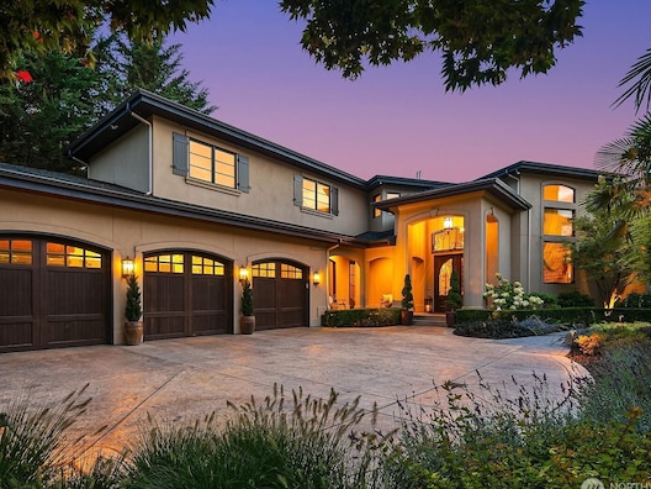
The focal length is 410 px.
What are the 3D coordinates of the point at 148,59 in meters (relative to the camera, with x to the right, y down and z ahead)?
(-10.25, -10.66, 23.04)

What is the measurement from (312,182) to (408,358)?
11001mm

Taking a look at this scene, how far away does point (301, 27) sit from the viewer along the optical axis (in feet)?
12.3

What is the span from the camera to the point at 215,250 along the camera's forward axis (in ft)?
41.2

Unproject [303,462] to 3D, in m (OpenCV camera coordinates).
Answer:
(-0.13, 1.31, 2.45)

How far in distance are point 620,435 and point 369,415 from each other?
2.95m

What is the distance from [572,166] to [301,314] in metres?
15.0

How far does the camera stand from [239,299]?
13.1 metres

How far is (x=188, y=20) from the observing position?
2990 mm

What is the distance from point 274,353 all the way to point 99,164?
10.9m

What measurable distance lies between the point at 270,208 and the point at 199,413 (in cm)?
1163

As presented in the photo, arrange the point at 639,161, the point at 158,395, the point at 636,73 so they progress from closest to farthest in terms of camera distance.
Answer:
the point at 636,73
the point at 158,395
the point at 639,161

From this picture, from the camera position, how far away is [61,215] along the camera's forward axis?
30.5 feet

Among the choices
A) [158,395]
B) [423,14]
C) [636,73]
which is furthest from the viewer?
[158,395]

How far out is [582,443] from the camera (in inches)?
87.0

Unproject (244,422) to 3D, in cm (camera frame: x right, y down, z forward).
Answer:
(-56, 123, 279)

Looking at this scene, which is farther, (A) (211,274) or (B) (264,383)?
(A) (211,274)

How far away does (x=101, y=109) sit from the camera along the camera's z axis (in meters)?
20.3

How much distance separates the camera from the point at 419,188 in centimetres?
2188

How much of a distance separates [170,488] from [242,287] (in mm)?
11279

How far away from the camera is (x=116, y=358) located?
819 cm

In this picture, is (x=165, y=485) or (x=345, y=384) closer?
(x=165, y=485)

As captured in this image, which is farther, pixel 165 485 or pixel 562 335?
pixel 562 335
